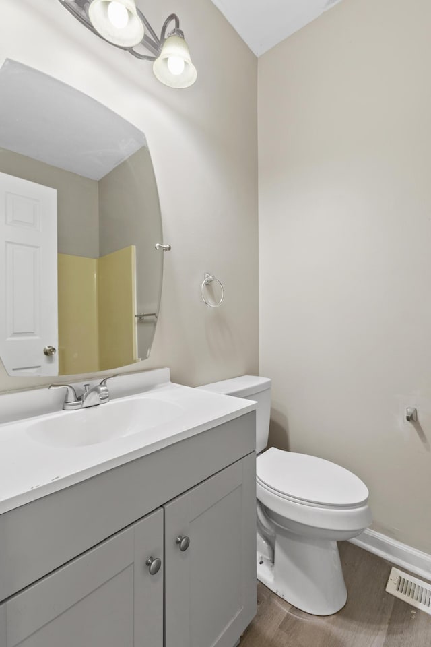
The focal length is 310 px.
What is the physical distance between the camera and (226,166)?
1646mm

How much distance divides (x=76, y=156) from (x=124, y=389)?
81 centimetres

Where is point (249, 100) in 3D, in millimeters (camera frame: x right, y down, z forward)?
(203, -1334, 1822)

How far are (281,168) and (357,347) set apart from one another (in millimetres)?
1102

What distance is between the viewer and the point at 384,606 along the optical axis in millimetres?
1162

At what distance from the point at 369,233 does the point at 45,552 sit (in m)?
1.62

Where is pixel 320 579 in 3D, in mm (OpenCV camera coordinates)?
(390, 952, 1137)

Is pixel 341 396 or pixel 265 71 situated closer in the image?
pixel 341 396

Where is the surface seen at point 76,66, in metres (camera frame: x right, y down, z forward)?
(-0.47, -0.87, 1.03)

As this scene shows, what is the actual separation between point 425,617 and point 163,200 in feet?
6.21

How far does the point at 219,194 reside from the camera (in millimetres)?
1595

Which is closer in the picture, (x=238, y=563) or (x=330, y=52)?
(x=238, y=563)

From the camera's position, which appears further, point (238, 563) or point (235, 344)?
point (235, 344)

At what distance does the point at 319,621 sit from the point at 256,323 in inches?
51.9

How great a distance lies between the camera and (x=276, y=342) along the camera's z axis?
1.80 metres

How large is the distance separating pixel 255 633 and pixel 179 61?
2110 mm

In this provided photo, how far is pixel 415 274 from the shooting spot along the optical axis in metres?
1.34

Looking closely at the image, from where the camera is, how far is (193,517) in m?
0.79

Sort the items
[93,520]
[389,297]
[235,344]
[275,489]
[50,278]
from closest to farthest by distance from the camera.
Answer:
1. [93,520]
2. [50,278]
3. [275,489]
4. [389,297]
5. [235,344]

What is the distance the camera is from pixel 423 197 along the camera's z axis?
1.32 meters

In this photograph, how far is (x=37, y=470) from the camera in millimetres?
554

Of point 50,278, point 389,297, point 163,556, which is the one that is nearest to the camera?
point 163,556

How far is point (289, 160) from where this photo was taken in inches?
68.7
